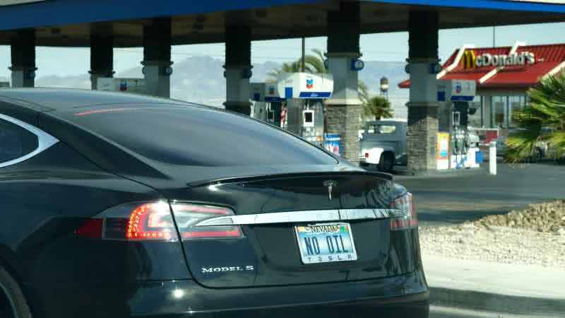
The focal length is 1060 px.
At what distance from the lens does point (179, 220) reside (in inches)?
187

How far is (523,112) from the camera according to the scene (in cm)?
1658

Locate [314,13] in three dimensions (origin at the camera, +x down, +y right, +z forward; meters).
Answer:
(-4.88, 1.08, 35.72)

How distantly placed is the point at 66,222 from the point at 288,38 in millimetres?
43878

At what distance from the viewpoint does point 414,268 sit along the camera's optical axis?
18.1ft

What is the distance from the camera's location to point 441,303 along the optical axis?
30.8 feet

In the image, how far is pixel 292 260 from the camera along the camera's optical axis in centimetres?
497

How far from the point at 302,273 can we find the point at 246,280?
301 mm

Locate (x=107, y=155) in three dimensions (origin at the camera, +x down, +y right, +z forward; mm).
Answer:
(-19, -851, 5168)

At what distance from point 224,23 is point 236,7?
8592mm

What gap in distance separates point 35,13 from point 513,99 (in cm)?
3498

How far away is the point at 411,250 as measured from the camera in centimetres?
554

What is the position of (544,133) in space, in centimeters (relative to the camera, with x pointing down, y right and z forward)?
(-39, 399, 1617)

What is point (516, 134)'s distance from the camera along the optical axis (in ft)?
54.6

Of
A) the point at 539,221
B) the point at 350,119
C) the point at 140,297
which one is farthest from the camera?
the point at 350,119

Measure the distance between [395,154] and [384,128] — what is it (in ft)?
4.57

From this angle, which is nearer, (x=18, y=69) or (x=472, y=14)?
(x=472, y=14)

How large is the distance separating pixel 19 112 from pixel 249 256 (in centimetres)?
160

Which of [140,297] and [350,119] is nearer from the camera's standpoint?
[140,297]

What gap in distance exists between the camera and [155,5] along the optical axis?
3503 cm

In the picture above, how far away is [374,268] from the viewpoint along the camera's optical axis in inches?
206

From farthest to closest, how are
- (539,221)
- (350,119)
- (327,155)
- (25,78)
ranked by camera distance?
(25,78) > (350,119) > (539,221) > (327,155)

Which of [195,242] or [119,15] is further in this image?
[119,15]
